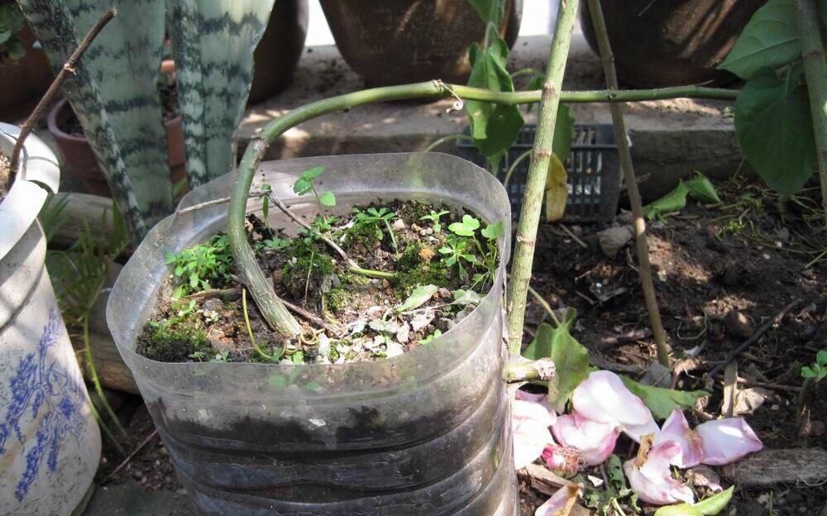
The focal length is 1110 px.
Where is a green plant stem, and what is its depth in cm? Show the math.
Position in the image: (368, 97)
Opposite edges: (227, 222), (736, 93)
Apparent span = √((736 − 227)² + (222 − 93)²) = 525 px
Actual span ≈ 24.7 cm
Depth = focal length × actual span / apparent span = 1110 × 24.7 / 525 = 52.2 cm
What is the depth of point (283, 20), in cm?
101.5
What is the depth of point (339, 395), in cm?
48.1
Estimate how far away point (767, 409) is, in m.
0.697
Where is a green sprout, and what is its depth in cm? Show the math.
Position in the image: (202, 265)
Opposite edges: (172, 293), (230, 249)
Apparent span = √((230 − 172)² + (293 − 249)²) = 73 px
Actual span ≈ 3.6 cm
Depth = focal length × actual span / apparent span = 1110 × 3.6 / 73 = 54.7 cm
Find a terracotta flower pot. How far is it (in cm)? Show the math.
Position in the image: (88, 160)
Opposite edges: (57, 143), (184, 160)
Apparent span = √((184 − 57)² + (160 − 143)²) = 128 px
Actual span ≈ 10.9 cm
Depth = focal length × actual span / apparent span = 1110 × 10.9 / 128 = 94.5 cm
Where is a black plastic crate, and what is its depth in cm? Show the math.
Position in the image: (579, 169)
Opposite edges: (458, 154), (619, 180)
Apparent span = √((619 − 458)² + (180 − 154)²) = 163 px
Actual span ≈ 12.4 cm
Depth = focal length × actual span / apparent span = 1110 × 12.4 / 163 = 84.4 cm
